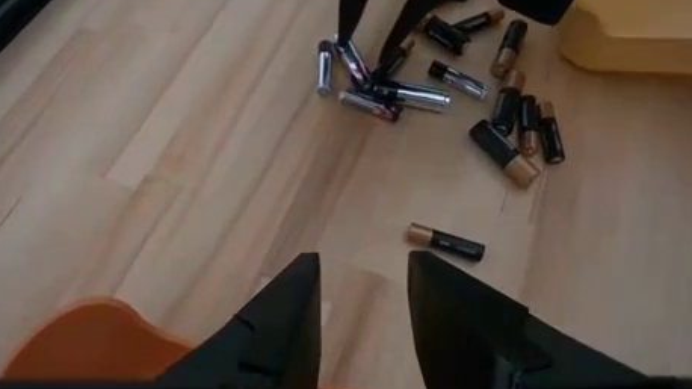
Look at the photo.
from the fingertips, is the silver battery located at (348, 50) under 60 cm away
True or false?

True

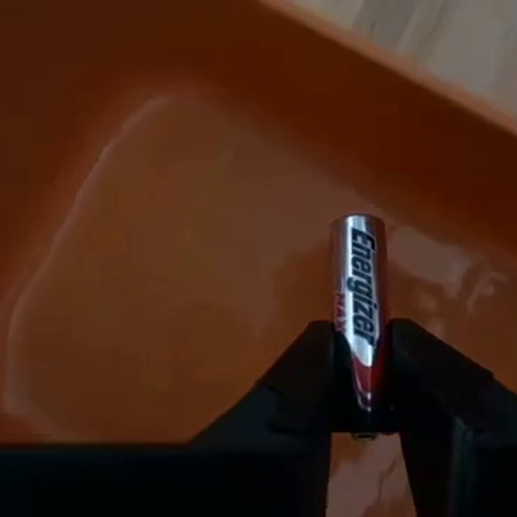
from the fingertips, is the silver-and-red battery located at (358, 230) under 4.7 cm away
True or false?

True

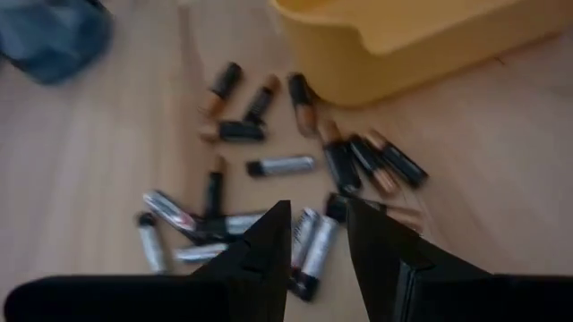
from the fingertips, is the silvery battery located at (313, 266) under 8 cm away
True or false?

True

